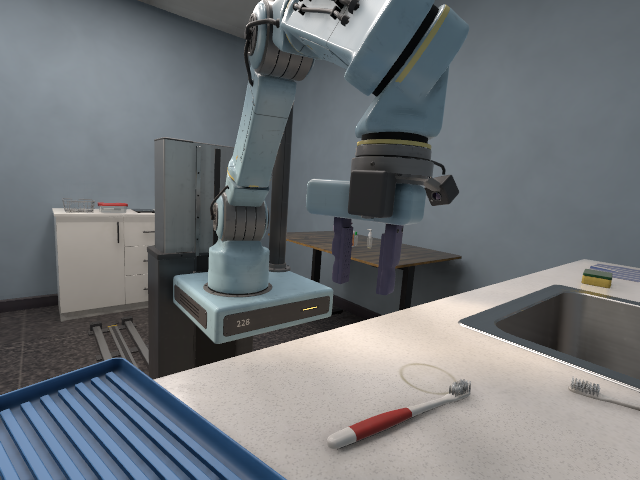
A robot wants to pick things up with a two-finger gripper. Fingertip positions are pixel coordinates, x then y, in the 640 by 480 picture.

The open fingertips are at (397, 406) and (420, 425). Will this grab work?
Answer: Yes

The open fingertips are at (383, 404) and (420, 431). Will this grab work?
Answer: Yes

